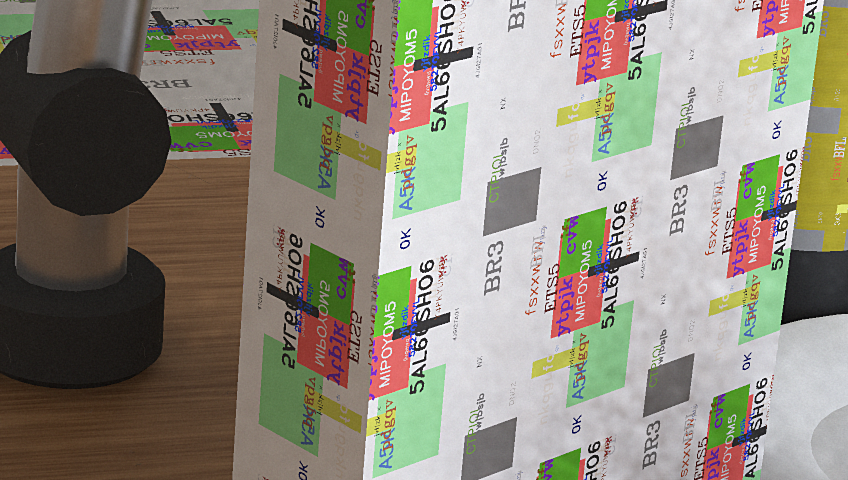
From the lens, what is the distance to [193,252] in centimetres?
122.2

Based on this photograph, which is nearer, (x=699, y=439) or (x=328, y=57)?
(x=328, y=57)

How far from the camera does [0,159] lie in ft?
11.498

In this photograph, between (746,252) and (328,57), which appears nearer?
(328,57)

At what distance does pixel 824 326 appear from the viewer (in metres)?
1.156

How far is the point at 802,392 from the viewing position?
111.9cm

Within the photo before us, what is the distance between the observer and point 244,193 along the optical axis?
128.8 centimetres

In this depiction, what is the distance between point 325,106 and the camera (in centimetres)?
84.7

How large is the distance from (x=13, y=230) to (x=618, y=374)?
0.373 m

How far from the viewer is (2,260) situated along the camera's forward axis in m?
1.112

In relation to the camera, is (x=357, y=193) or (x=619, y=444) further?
(x=619, y=444)

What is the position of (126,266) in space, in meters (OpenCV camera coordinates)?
(-0.112, 0.010, 1.108)

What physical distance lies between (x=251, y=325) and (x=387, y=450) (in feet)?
0.193

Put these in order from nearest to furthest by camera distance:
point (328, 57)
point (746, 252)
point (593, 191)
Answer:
point (328, 57)
point (593, 191)
point (746, 252)

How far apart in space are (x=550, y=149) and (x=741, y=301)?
126 mm

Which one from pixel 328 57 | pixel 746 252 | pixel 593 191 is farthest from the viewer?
pixel 746 252

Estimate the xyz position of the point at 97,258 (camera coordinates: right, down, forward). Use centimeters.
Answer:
(-12.1, 0.7, 108.9)

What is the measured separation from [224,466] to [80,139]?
0.129 m

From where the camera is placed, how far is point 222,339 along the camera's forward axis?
114.5cm

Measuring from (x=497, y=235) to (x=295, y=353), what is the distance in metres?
0.070

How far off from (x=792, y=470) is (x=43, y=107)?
297mm

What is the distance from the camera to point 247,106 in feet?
12.263

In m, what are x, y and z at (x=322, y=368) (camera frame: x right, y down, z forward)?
(-0.030, 0.038, 0.874)
